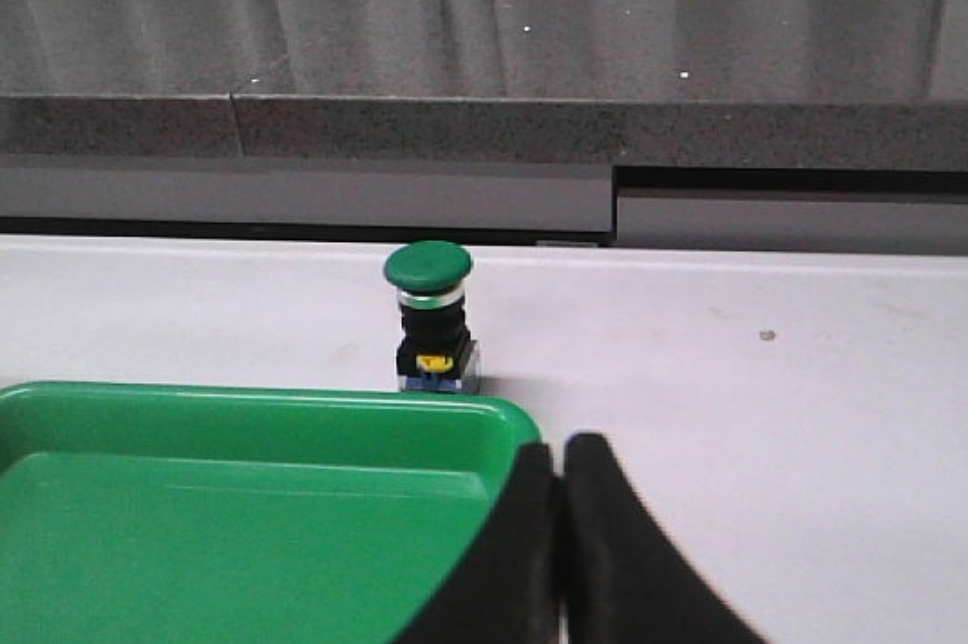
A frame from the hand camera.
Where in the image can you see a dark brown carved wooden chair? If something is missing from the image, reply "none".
none
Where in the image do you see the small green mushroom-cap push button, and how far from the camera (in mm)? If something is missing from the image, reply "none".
(429, 268), 380 mm
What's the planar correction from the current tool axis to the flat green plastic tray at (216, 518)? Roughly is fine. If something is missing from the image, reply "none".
139 mm left, 150 mm down.
